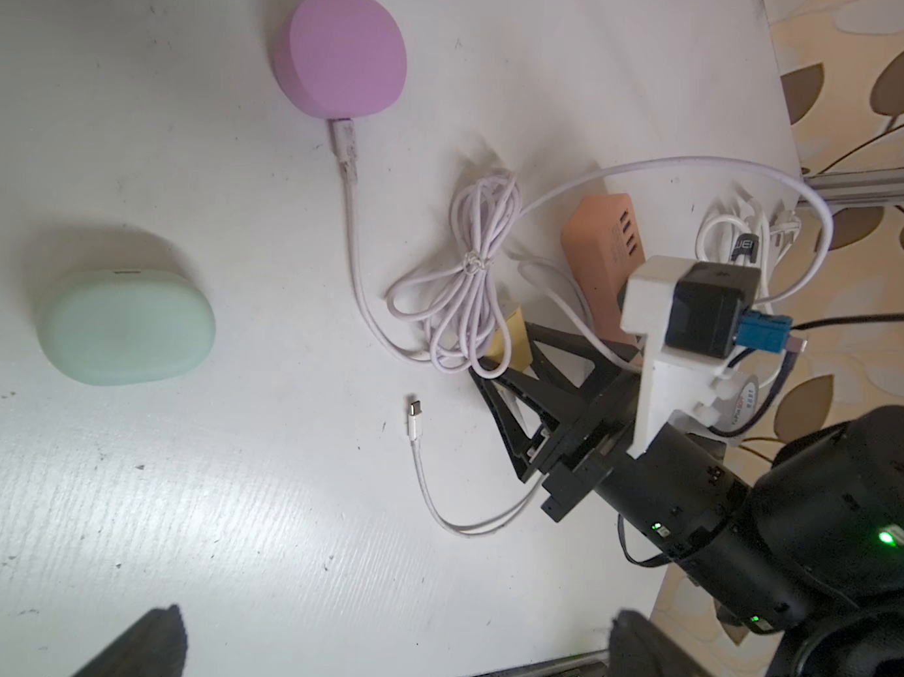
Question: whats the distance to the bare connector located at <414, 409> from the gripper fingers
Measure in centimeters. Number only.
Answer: 19.2

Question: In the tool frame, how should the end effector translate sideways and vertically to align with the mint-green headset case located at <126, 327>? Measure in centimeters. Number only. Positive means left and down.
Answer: (9.7, -3.4)

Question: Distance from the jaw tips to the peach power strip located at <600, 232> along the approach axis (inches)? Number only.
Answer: 10.5

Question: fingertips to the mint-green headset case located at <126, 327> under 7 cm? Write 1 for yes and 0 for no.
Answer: 0

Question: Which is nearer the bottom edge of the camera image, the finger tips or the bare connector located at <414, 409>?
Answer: the finger tips

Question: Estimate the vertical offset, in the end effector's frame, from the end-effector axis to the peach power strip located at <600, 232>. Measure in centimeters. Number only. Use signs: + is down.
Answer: -3.8

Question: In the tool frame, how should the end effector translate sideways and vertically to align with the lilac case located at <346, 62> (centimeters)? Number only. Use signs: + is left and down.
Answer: (2.1, -11.9)

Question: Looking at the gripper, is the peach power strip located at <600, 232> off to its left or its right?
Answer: right

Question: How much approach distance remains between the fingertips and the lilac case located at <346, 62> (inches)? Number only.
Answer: 6.4

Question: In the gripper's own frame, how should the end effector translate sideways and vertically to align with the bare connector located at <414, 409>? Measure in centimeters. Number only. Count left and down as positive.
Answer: (-1.3, 5.4)

